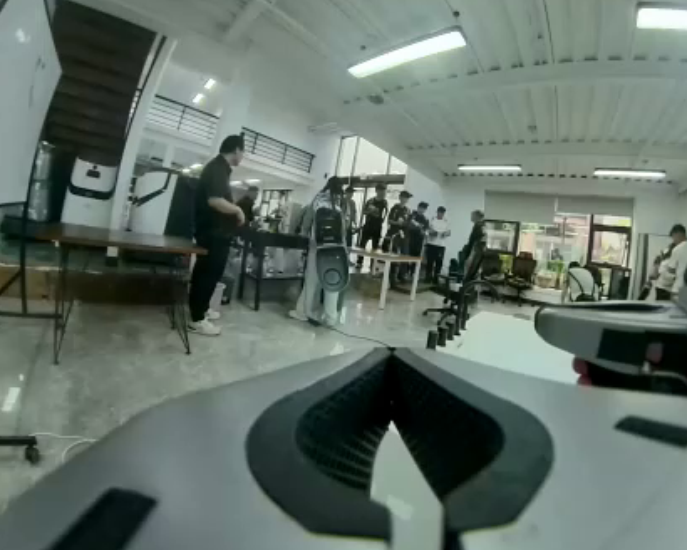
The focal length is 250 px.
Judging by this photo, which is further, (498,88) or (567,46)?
(498,88)

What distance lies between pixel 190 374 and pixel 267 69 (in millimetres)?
3086

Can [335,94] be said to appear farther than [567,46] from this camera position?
Yes

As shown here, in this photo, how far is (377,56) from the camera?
1653 millimetres

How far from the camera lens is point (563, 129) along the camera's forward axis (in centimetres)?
227.4

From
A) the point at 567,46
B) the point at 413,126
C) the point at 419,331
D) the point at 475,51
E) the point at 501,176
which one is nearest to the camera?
the point at 567,46

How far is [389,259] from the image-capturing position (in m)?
3.444

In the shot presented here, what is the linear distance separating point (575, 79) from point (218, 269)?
11.730ft

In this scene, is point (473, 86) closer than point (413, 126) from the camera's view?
Yes

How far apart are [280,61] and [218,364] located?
3.168 m

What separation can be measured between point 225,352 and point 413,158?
4504 mm

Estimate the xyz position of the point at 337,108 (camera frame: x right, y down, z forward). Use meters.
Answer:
(-0.162, -2.405, 3.195)

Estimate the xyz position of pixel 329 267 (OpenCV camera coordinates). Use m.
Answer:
(-0.138, -0.070, 2.471)

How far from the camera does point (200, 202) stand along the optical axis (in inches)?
74.86

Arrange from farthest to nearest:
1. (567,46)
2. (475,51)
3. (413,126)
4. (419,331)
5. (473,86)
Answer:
(413,126) > (419,331) > (473,86) > (475,51) > (567,46)

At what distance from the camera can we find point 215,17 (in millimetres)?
1659

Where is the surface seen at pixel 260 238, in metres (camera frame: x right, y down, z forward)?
(-0.883, -0.359, 2.663)

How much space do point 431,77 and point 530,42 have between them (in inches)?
45.84

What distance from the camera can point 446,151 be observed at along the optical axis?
400.2 centimetres

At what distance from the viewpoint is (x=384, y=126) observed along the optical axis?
373.8 centimetres

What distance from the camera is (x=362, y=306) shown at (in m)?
3.610

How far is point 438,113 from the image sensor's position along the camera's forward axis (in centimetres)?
288.3

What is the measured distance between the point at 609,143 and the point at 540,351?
3699 mm
